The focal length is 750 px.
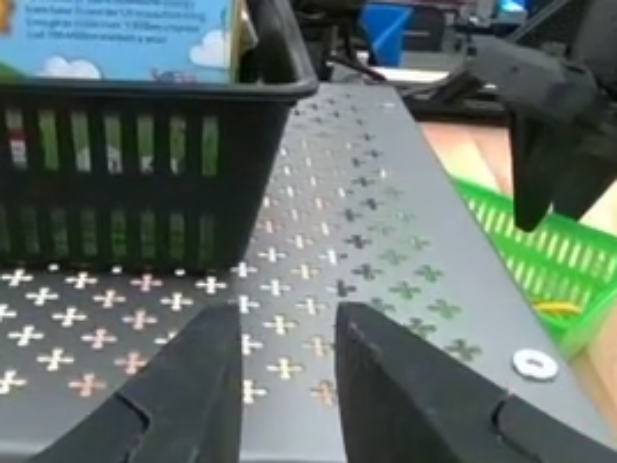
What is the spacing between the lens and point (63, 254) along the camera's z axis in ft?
0.587

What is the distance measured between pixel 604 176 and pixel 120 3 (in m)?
0.378

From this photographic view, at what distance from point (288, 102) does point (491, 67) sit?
26.8 cm

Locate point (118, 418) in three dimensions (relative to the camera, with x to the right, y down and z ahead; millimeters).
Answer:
(-18, 17, 69)

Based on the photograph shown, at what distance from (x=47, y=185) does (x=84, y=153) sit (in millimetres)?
13

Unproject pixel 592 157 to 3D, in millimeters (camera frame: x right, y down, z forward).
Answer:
(166, -44, 461)

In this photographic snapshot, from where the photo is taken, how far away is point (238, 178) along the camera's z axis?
0.164 meters

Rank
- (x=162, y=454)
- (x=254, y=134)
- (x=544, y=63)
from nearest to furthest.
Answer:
(x=162, y=454), (x=254, y=134), (x=544, y=63)

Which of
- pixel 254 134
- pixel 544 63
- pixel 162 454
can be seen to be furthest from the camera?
pixel 544 63

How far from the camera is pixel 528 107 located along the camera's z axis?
1.321 feet

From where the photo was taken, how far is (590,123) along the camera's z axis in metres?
0.427

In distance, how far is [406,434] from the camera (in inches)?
3.11

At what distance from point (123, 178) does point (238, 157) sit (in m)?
0.027

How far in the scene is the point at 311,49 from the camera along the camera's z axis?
2.429ft

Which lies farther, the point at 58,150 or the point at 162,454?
the point at 58,150

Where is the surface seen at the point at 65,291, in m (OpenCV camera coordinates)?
(-0.059, 0.014, 0.176)

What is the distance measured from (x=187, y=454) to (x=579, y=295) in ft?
1.468

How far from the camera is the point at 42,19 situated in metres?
0.155

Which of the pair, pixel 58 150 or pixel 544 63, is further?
pixel 544 63

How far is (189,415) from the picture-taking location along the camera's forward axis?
0.070 m

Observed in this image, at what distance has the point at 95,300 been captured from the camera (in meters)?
0.173

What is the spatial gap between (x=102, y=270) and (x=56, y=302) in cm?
1.6
